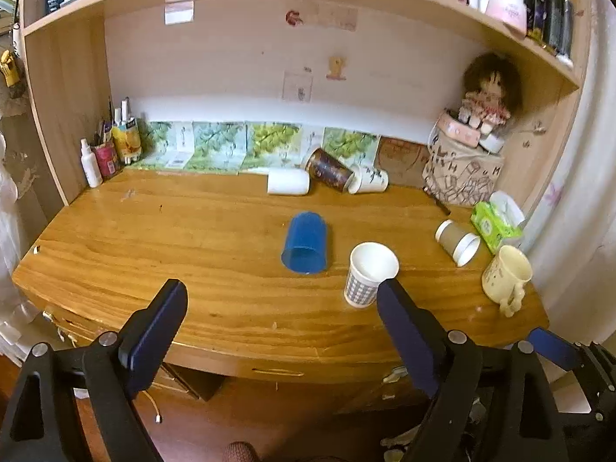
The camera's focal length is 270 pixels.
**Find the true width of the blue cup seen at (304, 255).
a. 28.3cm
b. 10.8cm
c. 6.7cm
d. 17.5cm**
c

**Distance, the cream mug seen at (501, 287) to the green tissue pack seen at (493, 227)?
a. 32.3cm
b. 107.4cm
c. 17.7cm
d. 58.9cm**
c

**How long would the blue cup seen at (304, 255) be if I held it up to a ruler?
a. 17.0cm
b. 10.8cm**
b

